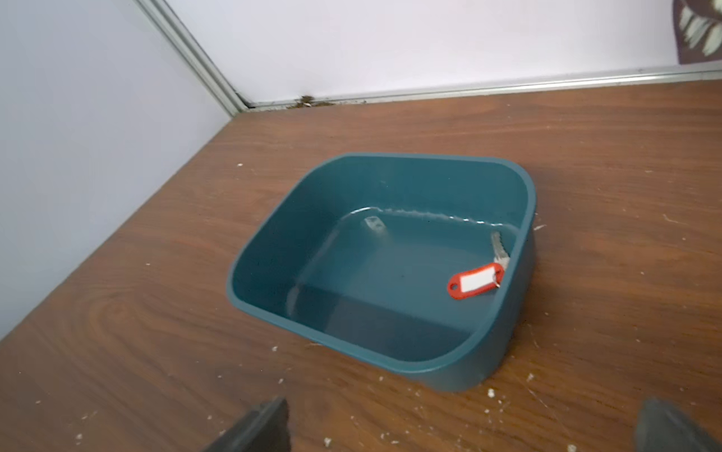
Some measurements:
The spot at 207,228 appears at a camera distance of 60.2 cm.
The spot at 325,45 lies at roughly 59.7 cm from the camera.
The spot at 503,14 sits 40.2 cm from the camera.
